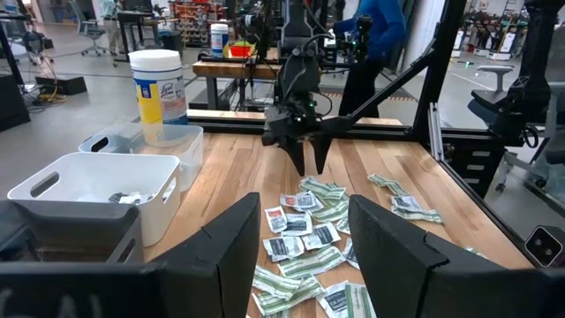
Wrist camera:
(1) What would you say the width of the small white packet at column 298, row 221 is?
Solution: 3.9 cm
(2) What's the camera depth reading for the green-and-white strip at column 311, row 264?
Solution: 38.7 cm
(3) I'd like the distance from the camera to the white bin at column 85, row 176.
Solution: 48.7 cm
